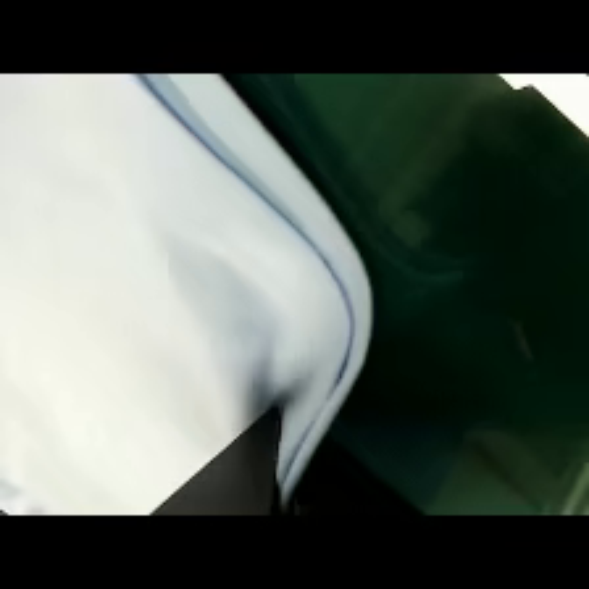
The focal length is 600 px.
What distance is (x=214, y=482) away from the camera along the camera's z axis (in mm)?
141
